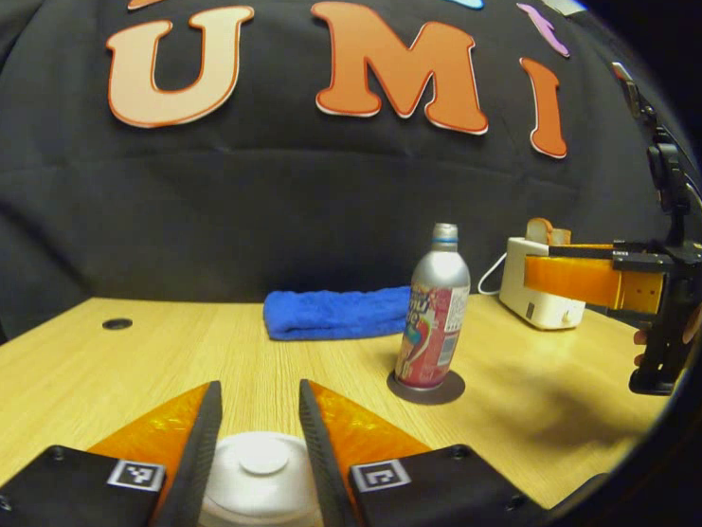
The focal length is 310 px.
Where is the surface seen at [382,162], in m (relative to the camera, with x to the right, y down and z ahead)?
(0.068, -0.209, 0.539)

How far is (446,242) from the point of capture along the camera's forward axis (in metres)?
0.289

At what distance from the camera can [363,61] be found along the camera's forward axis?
455mm

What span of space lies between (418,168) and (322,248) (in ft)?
0.849

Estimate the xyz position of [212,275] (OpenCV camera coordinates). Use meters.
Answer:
(-0.266, 0.027, 0.543)

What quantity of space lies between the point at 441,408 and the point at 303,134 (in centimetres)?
51.1

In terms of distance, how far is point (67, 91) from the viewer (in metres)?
0.326

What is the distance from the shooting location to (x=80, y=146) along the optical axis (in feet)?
1.247

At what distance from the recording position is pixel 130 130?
1.346ft

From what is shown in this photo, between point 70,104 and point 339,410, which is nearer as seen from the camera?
point 339,410

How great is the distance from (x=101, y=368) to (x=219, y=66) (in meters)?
0.602

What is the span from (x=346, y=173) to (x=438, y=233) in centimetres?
29.9

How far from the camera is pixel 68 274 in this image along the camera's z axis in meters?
0.447

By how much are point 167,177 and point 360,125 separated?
37.7 cm

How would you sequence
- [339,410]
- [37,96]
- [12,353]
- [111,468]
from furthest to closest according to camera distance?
[37,96] > [12,353] > [339,410] > [111,468]

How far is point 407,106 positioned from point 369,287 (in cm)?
41.0

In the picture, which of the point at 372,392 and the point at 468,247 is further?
the point at 468,247

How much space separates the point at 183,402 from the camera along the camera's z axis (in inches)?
4.08

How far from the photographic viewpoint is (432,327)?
0.955ft

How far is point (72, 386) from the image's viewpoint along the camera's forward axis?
0.665ft

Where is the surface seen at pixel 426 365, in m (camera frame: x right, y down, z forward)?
(0.086, 0.118, 0.299)

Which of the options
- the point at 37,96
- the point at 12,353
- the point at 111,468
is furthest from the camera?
the point at 37,96
